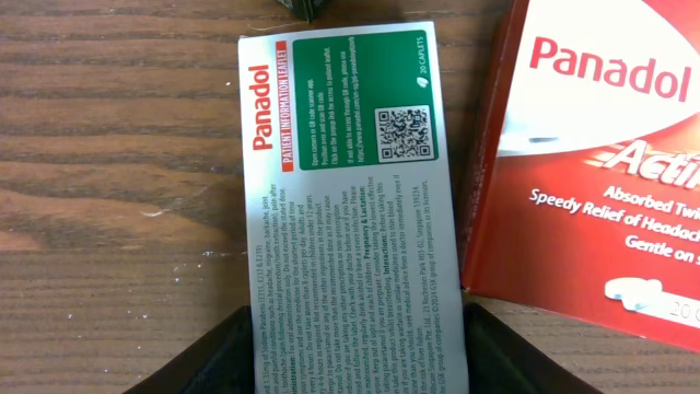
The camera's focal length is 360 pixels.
camera depth of the spot at column 491, row 378:
0.08 metres
the spot at column 493, row 324 or the spot at column 103, row 269 nearer camera:
the spot at column 493, row 324
closer one (the spot at column 179, row 19, the spot at column 655, row 48):
the spot at column 655, row 48
sensor-to-spot at column 479, row 127 distance:
0.10 metres
the spot at column 113, row 49 distance from lens:
0.12 metres
